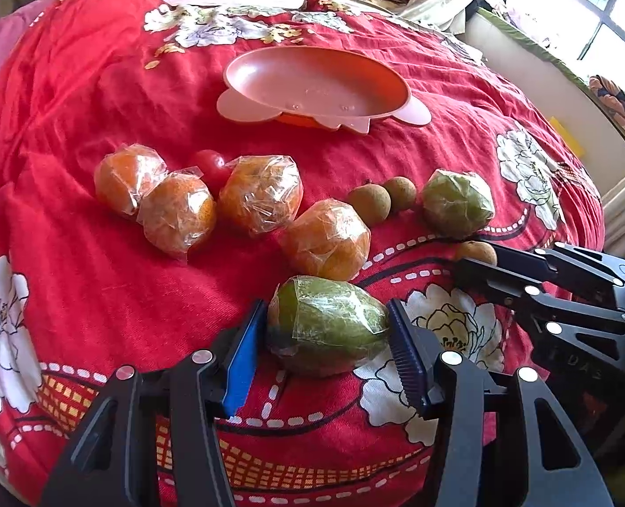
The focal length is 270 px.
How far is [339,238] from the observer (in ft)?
0.381

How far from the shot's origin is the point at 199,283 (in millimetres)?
114

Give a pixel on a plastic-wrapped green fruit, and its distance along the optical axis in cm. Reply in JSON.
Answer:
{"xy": [327, 324], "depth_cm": 9.5}

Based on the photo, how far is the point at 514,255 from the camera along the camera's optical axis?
13.4 centimetres

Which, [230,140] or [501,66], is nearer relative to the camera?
[230,140]

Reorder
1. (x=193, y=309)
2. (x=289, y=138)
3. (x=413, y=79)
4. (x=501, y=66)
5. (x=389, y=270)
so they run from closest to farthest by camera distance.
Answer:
1. (x=193, y=309)
2. (x=389, y=270)
3. (x=289, y=138)
4. (x=413, y=79)
5. (x=501, y=66)

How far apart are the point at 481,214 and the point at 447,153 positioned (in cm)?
7.8

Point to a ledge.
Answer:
[568,82]

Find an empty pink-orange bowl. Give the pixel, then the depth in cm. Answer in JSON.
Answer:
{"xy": [316, 87], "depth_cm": 20.9}

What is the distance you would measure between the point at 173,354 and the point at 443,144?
0.769 ft

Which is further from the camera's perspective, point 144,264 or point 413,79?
point 413,79

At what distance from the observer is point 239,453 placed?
86 mm

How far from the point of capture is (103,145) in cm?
14.0

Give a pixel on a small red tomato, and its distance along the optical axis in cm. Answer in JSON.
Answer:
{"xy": [210, 163], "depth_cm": 13.4}

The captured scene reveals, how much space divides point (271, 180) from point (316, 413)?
105 mm

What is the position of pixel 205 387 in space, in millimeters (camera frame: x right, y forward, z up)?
(-31, 68, -39)

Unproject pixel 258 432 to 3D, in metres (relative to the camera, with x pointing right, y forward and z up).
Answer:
(-0.022, 0.091, -0.072)

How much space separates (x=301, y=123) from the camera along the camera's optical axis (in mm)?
157

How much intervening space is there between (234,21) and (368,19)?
0.902ft

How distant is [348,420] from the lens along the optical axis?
10.1 centimetres

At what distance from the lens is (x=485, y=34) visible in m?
1.077
